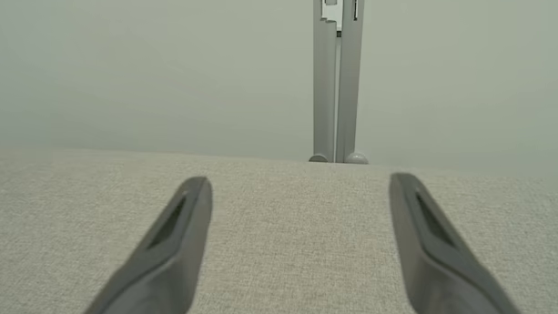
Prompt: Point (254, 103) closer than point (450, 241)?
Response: no

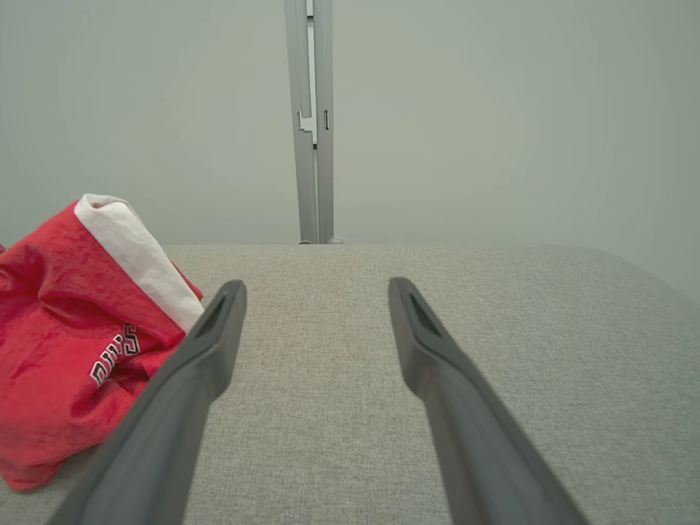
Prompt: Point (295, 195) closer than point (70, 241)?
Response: no

